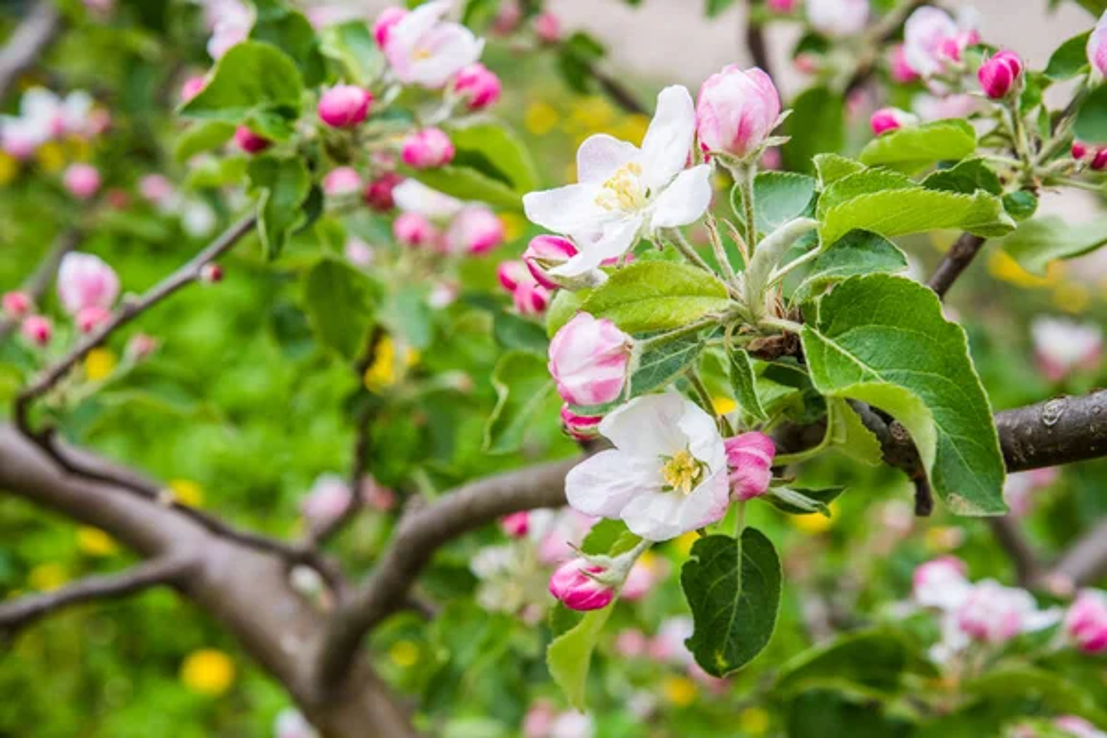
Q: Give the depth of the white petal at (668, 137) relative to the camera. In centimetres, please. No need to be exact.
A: 33 centimetres.
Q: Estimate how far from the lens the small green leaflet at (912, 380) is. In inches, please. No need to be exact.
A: I'd estimate 12 inches.
